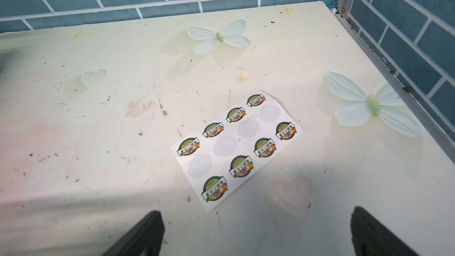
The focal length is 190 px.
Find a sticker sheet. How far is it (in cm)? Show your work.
Position in the image: (224, 152)
Edges: (188, 180), (281, 106)
Size in pixels = √((281 − 188)² + (180 − 106)²) = 119 px
Physical size ≈ 12.3 cm
Depth = focal length × physical size ÷ size in pixels = 190 × 12.3 ÷ 119 = 19.6 cm
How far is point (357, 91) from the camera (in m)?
0.242
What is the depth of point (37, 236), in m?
0.152
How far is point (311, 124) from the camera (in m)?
0.211
